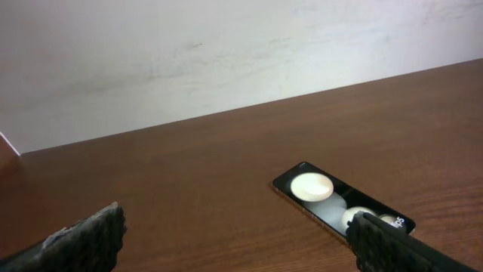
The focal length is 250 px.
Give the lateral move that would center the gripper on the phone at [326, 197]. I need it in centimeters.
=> right: 11.1
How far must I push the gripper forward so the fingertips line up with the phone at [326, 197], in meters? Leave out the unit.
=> 0.181
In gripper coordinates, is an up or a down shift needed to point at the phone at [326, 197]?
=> down
